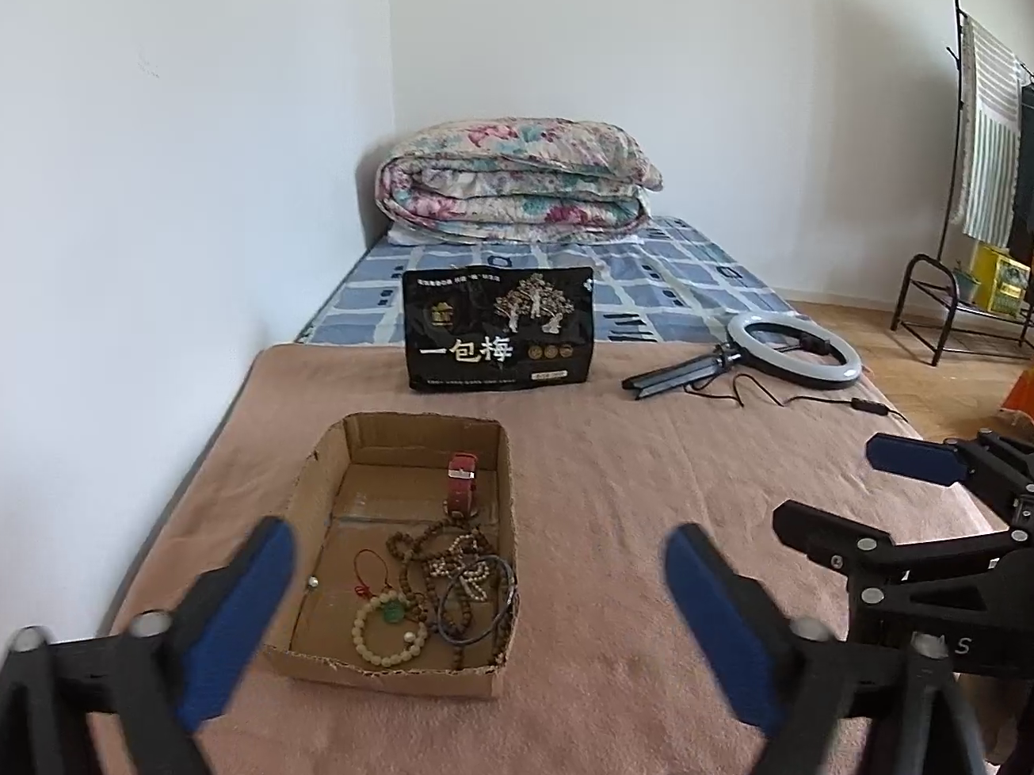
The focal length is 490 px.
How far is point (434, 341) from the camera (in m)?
0.59
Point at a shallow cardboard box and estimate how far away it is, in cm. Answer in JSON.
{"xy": [374, 478], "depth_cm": 47.9}
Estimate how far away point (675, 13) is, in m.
1.22
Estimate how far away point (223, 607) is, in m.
0.08
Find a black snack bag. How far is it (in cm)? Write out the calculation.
Position in the image: (483, 327)
Edges: (405, 329), (592, 326)
Size in pixels = sqrt((592 - 405)^2 + (329 - 326)^2) = 187 px
Physical size ≈ 23.4 cm
Depth = focal length * physical size / size in pixels = 490 * 23.4 / 187 = 61.3 cm
